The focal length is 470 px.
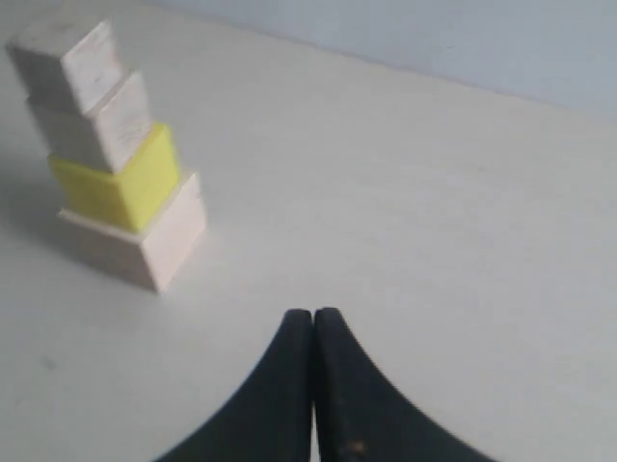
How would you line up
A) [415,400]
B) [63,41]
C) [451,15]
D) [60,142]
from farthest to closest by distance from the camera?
[451,15], [415,400], [60,142], [63,41]

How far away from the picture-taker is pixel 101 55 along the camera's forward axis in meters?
0.280

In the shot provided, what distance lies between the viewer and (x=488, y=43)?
1.828ft

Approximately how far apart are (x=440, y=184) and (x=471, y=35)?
18.8 centimetres

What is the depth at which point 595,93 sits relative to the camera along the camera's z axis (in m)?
0.555

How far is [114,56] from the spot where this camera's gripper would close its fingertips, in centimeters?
24.4

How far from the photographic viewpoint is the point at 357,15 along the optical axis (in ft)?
1.943

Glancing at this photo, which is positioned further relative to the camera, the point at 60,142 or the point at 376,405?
the point at 60,142

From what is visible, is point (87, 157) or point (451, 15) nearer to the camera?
point (87, 157)

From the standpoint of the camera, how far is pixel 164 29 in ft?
2.209

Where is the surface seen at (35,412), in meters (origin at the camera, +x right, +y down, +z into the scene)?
(-0.208, 0.153, 0.366)

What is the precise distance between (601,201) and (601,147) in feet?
0.281

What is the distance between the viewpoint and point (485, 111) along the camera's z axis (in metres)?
0.585

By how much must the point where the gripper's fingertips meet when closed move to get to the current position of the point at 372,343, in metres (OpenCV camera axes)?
(0.054, 0.077, 0.282)

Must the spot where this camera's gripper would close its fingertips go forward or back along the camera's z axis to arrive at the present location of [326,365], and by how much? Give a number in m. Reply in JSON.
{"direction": "back", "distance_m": 0.030}

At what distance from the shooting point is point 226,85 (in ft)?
1.983

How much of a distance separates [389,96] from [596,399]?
15.25 inches

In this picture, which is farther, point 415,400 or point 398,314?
point 398,314

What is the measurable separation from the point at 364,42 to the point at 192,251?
1.168 feet

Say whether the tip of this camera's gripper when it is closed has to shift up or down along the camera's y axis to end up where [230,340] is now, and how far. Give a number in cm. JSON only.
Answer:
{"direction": "down", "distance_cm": 7.5}

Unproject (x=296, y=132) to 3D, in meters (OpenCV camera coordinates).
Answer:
(-0.012, -0.094, 0.556)

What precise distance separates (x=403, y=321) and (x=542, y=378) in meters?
0.116

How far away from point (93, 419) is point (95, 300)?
101mm

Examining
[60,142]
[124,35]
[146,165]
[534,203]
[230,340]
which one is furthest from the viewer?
[124,35]

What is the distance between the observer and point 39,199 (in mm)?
489

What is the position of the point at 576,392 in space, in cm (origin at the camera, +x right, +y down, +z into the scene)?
(21.3, 14.3, 38.0)

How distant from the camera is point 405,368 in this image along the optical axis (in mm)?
390
